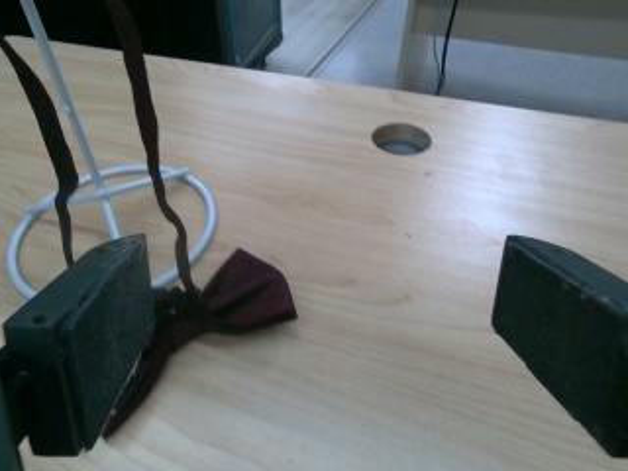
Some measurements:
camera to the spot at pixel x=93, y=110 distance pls 398 mm
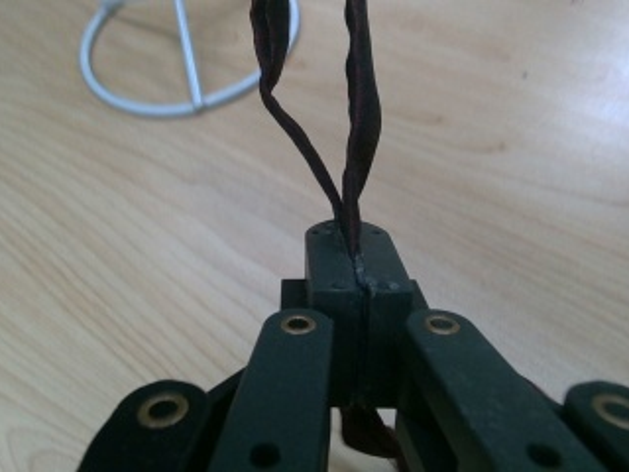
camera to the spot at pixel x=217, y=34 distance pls 258 mm
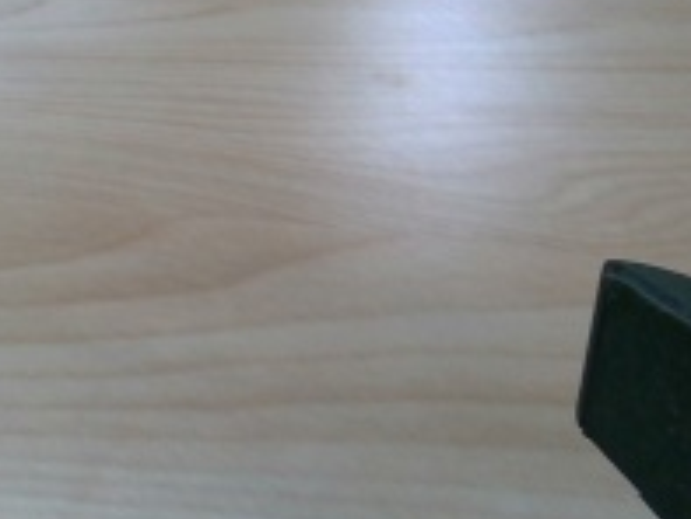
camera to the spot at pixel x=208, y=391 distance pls 158 mm
